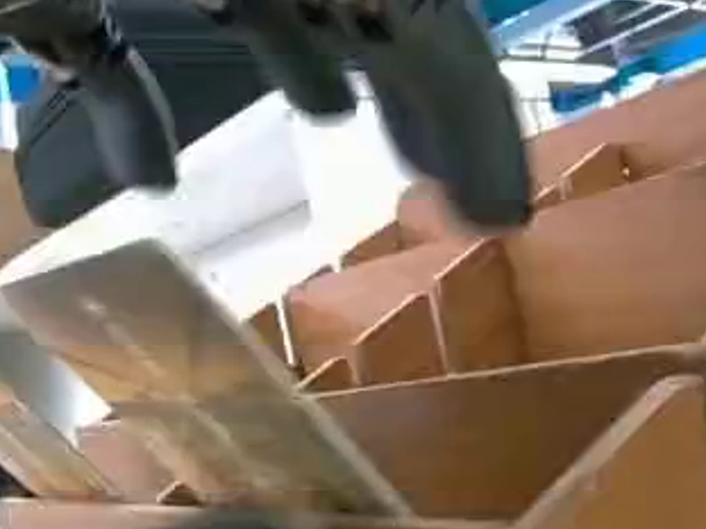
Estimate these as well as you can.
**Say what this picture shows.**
A blurry, tilted close-up shows dark gripper fingers above a group of brown dividers or compartments, with a bright white area behind them.

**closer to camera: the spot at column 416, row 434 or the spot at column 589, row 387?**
That's the spot at column 589, row 387.

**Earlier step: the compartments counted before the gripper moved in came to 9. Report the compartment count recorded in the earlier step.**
The earlier count was 9 compartments.

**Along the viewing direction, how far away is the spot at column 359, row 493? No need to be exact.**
The spot at column 359, row 493 sits about 119 millimetres away.

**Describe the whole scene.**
Dark, rounded gripper fingers hang down from the top of a tilted, blurry view. Below them are brown panels forming angled compartments, with a grayish-brown panel at the lower left. A bright white surface lies behind, and bits of blue show near the upper corners.

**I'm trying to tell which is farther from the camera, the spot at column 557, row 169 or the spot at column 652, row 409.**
Probably the spot at column 557, row 169.

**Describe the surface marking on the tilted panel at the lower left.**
Pale, blurry streaks

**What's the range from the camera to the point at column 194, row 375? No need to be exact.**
I'd say 124 millimetres.

